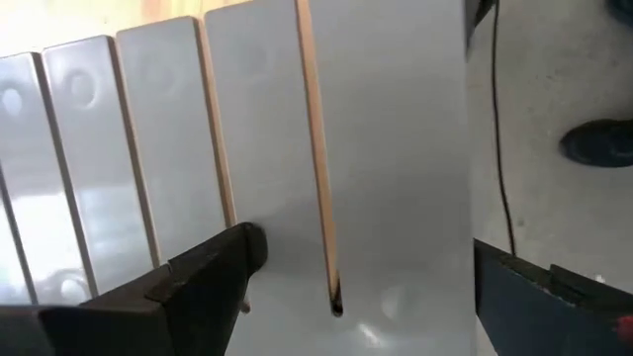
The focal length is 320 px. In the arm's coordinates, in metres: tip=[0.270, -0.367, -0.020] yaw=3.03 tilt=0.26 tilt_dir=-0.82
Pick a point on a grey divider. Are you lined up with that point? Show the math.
Grey divider: pixel (159, 53)
Spot straight below the gripper: (348, 237)
Gap right in the picture ≈ -0.060 m
Gap up in the picture ≈ 0.061 m
Picture right, in the arm's axes = (cos(yaw), sin(yaw)) = (cos(3.03), sin(3.03)) = (-0.994, 0.111)
Picture up, in the arm's axes = (-sin(yaw), cos(yaw)) = (-0.111, -0.994)
Move = gap right × picture right + gap up × picture up = -0.060 × (-0.994, 0.111) + 0.061 × (-0.111, -0.994) = (0.053, -0.067) m
New position = tip + move = (0.270, -0.367) + (0.053, -0.067) = (0.323, -0.434) m
Distance to move = √(0.053² + (-0.067)²) = 0.085 m
Lined up (within 0.02 m)? 0.085 ≥ 0.02, so no
